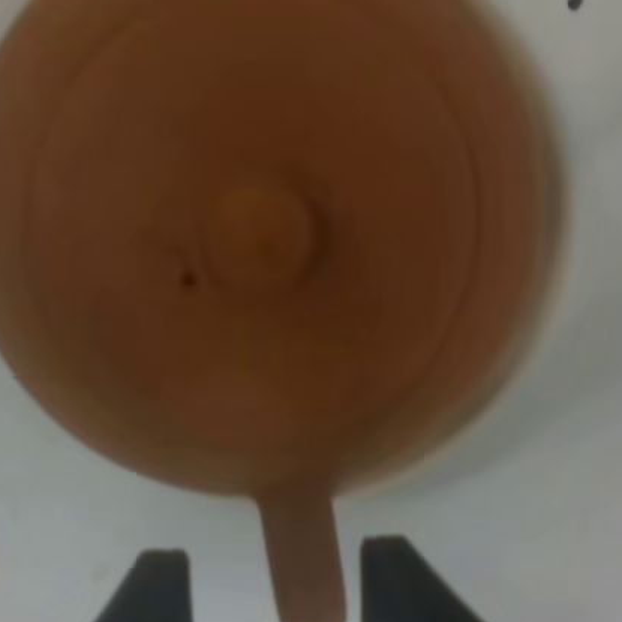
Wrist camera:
With pixel x increasing to the right, is the round reddish-brown clay teapot's x-coordinate minus the image centre's x positive or negative? negative
Which of the round reddish-brown clay teapot or the handle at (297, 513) has the larger y coordinate if y increases downward in the image? the handle
After a left-right flip of the image, is the round reddish-brown clay teapot to the right or left of the handle? right
